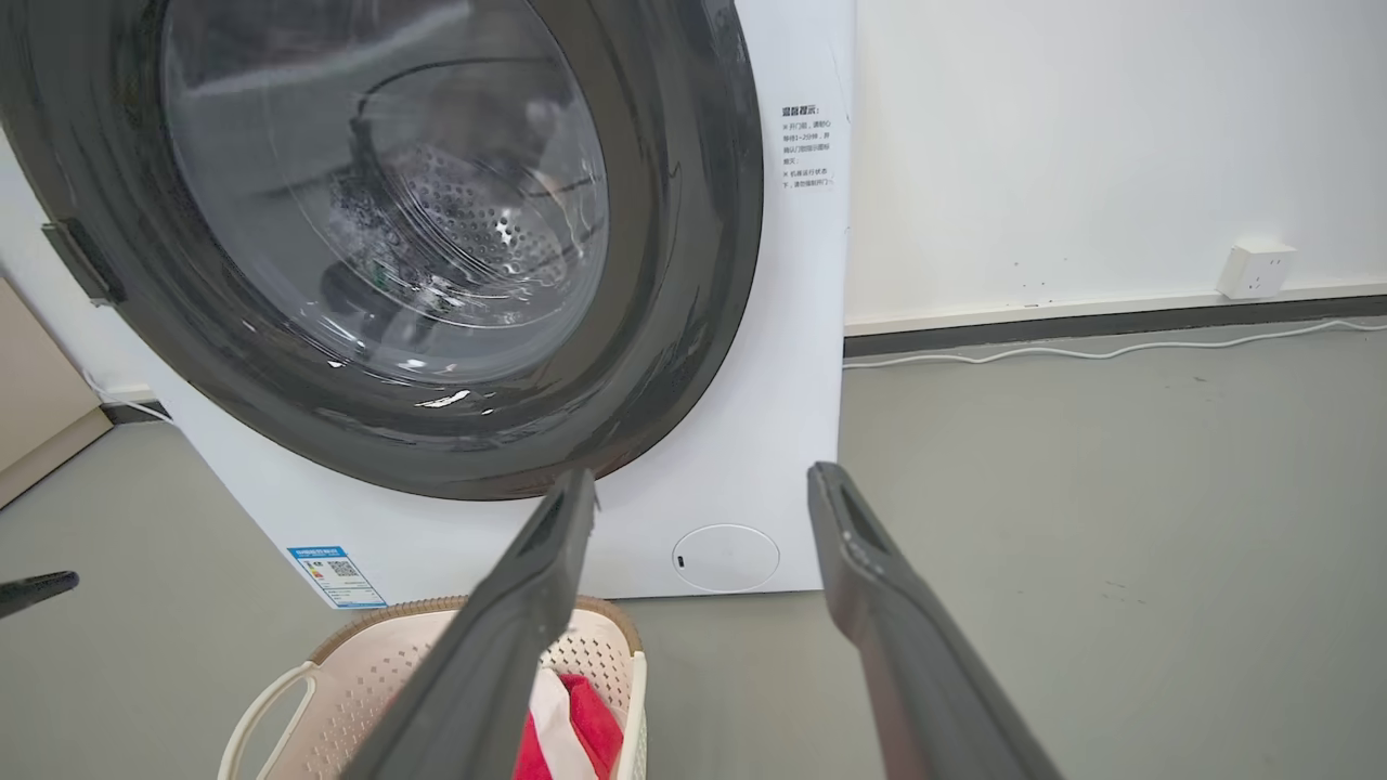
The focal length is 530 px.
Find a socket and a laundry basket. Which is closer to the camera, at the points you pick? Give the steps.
Socket: at (1255, 269), depth ≈ 90.8 cm
Laundry basket: at (368, 672), depth ≈ 48.4 cm
Comparison: 48.4 < 90.8
Closer: laundry basket
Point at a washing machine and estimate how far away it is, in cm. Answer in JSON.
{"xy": [780, 324], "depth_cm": 40.4}
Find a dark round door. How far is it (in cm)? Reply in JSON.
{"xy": [379, 218], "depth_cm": 40.5}
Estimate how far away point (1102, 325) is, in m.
1.021
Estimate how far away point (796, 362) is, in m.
0.423
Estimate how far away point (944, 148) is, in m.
0.851
